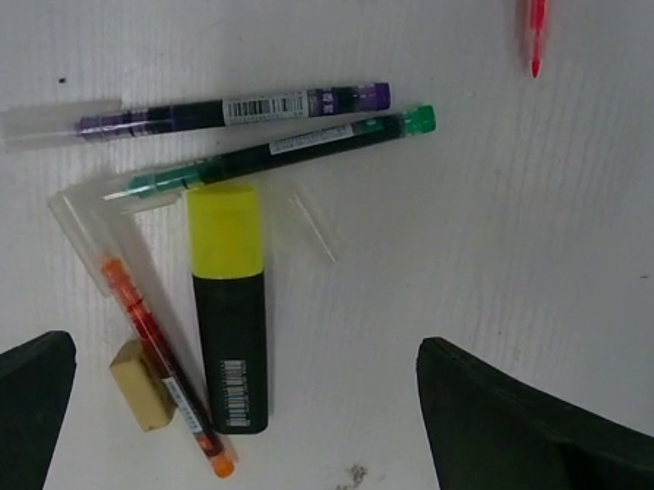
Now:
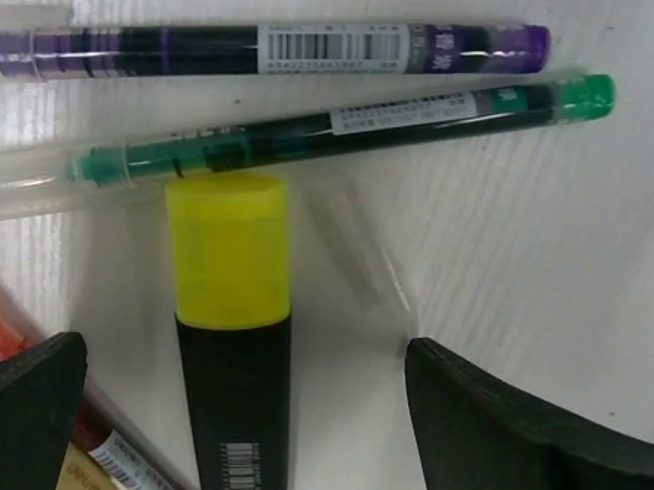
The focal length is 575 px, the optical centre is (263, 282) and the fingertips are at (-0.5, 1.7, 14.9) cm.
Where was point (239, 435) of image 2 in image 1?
[232, 353]
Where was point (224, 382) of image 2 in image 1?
[221, 315]
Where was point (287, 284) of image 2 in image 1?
[261, 249]
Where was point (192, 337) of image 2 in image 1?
[202, 286]
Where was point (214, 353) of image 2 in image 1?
[215, 295]
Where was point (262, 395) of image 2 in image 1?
[245, 324]
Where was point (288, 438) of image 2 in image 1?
[267, 352]
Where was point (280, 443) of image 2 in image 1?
[260, 360]
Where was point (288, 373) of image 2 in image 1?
[263, 307]
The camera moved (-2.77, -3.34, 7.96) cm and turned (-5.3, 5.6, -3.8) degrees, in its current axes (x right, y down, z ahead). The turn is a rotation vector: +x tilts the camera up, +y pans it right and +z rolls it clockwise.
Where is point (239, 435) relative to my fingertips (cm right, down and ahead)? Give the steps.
Match in image 1: (232, 353)
Lens distortion: small
With the camera's turn undone = (232, 353) rotated by (5.3, -5.6, 3.8) degrees = (173, 296)
Shift in y = 296 - 435 = -139 px
Pixels from centre = 296 - 282 = 14 px
Depth = (focal length * move down - pixels from centre * move ahead) / shift = (575 * (-3.34) - 14 * 7.96) / (-139) = (-1920.5 - 111.44) / (-139) = -2031.94 / (-139) = 14.6 cm
Right of the camera = (x - centre x) * depth / focal length = (239 - 263) * 14.6 / 575 = -0.6 cm
Down from the camera = (y - centre y) * depth / focal length = (435 - 282) * 14.6 / 575 = 3.9 cm
From the fingertips = (right, down, depth) - fingertips = (-0.6, 3.9, 14.6) - (-0.5, 1.7, 14.9) = (-0.1, 2.2, -0.3) cm
Would the fingertips close on that exact spot? maybe
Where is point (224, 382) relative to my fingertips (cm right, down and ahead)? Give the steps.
Match in image 1: (221, 315)
Lens distortion: small
With the camera's turn undone = (221, 315) rotated by (5.3, -5.6, 3.8) degrees = (164, 257)
Shift in y = 257 - 382 = -125 px
Pixels from centre = 257 - 282 = -25 px
Depth = (focal length * move down - pixels from centre * move ahead) / shift = (575 * (-3.34) - (-25) * 7.96) / (-125) = (-1920.5 - (-199)) / (-125) = -1721.5 / (-125) = 13.8 cm
Right of the camera = (x - centre x) * depth / focal length = (224 - 263) * 13.8 / 575 = -0.9 cm
Down from the camera = (y - centre y) * depth / focal length = (382 - 282) * 13.8 / 575 = 2.4 cm
From the fingertips = (right, down, depth) - fingertips = (-0.9, 2.4, 13.8) - (-0.5, 1.7, 14.9) = (-0.4, 0.7, -1.1) cm
Would the fingertips close on that exact spot? yes
